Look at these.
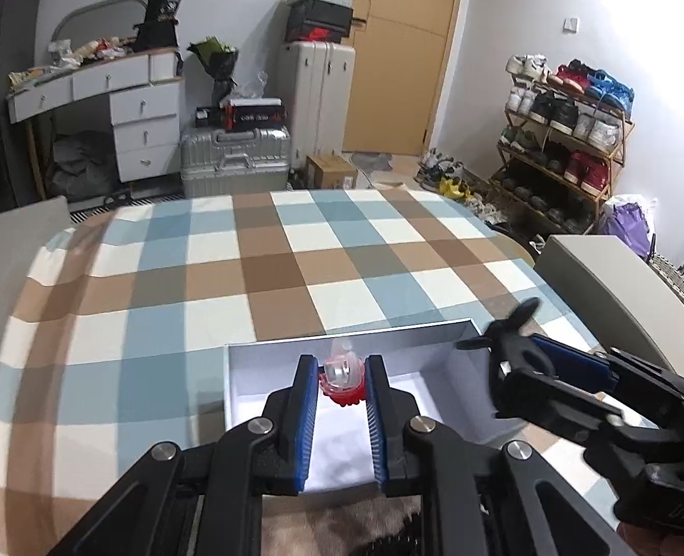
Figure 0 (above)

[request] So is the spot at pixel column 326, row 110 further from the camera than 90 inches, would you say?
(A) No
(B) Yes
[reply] A
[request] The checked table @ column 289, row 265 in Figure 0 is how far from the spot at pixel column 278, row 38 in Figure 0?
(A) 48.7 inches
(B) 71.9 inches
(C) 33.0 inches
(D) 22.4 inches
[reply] B
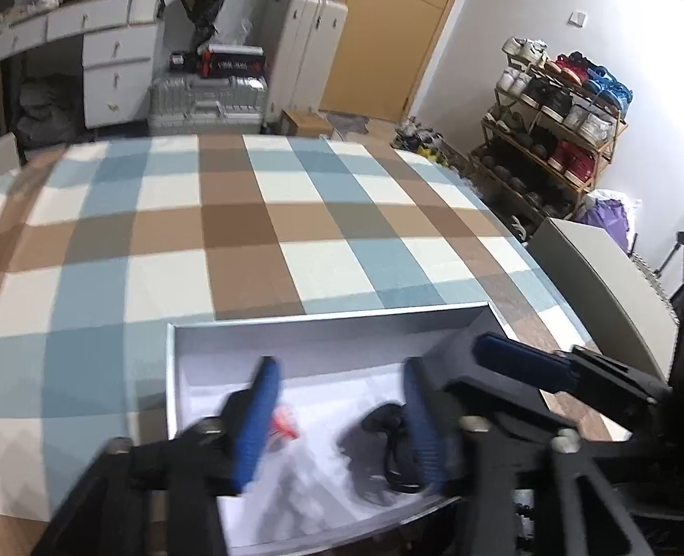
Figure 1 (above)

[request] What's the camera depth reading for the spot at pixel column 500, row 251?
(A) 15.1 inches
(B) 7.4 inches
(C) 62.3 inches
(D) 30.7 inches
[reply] A
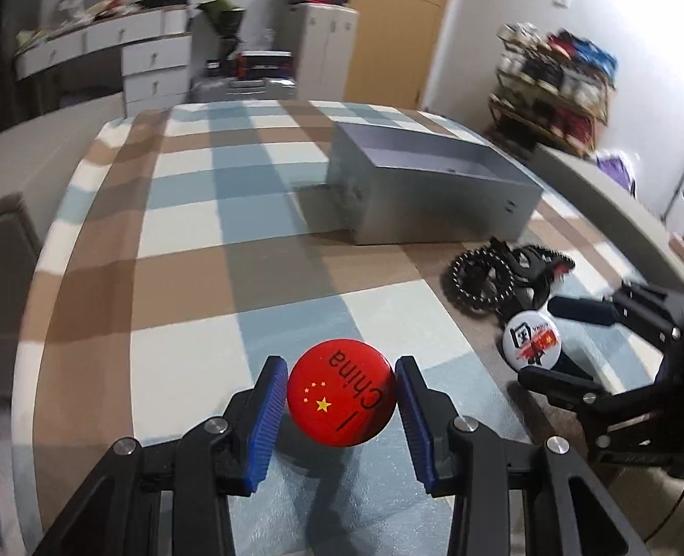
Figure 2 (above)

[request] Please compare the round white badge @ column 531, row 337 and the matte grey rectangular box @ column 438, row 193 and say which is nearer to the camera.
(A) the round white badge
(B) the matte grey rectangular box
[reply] A
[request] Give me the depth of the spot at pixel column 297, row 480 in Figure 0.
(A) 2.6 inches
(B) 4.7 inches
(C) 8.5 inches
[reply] A
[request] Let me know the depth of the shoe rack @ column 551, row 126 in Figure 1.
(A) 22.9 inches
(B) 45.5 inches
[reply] B
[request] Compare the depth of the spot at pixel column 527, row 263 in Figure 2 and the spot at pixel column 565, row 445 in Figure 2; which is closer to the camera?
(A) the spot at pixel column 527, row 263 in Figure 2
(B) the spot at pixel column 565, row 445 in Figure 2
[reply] B
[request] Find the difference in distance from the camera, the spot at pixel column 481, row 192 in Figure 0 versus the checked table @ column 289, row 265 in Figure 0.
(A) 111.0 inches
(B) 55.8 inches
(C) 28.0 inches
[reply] B
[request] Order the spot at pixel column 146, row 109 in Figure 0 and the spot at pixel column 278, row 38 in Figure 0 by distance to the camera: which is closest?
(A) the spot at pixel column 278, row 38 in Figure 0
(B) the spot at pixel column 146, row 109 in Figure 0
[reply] B
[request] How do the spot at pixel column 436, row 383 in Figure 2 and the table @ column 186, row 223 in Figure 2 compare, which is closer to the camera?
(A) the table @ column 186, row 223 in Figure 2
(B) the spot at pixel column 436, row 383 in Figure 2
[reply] B
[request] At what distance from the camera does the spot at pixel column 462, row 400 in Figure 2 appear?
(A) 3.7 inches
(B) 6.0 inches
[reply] B
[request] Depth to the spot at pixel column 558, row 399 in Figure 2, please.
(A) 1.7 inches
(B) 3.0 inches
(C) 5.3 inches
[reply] C
